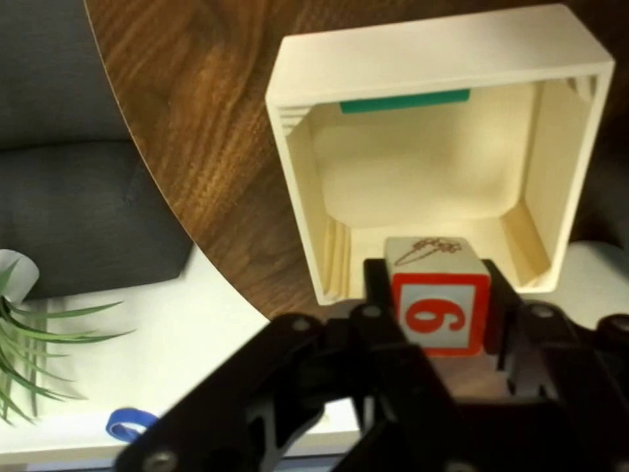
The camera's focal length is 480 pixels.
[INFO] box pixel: 421,164
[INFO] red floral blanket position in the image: not in the image
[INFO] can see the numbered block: yes
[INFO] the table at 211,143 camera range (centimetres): 28
